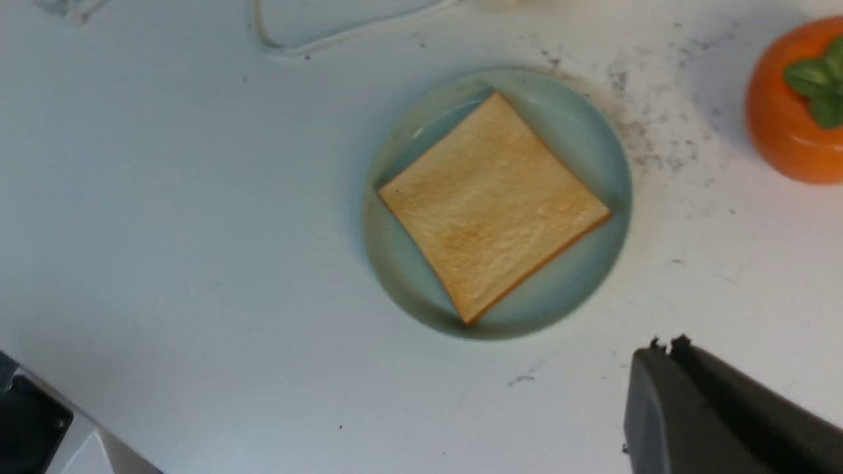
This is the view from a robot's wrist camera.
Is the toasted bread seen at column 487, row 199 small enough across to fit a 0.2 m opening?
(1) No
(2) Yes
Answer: 2
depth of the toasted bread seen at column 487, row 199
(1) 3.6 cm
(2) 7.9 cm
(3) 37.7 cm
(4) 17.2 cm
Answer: 3
